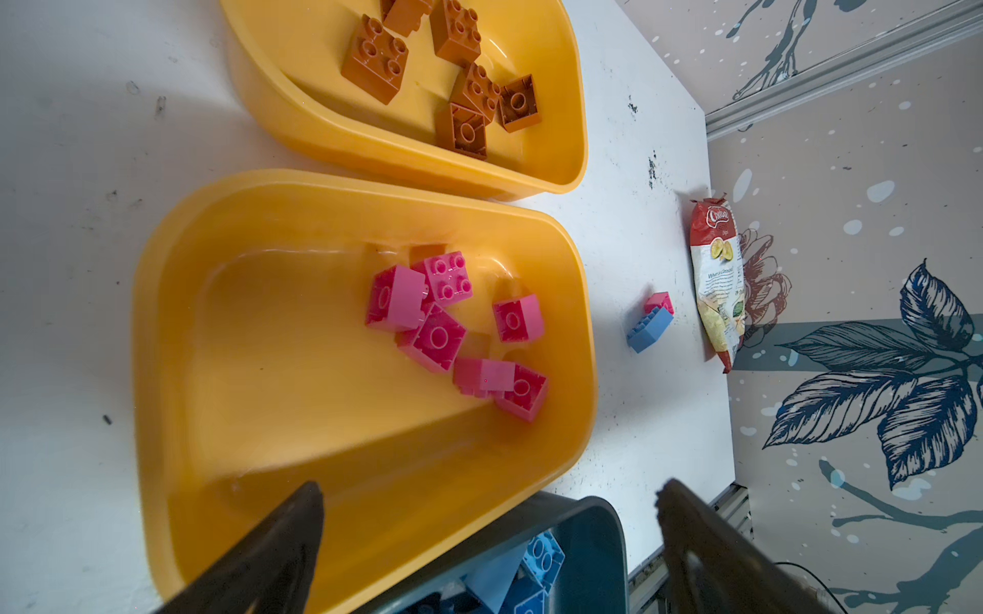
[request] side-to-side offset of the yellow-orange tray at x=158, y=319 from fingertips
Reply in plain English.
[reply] 4 inches to the left to line up with the yellow-orange tray.
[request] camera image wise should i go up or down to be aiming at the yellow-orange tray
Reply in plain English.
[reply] Shift up.
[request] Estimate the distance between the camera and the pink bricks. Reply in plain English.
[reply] The pink bricks sit about 9 inches away.
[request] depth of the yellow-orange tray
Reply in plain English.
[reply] 4 inches from the camera.
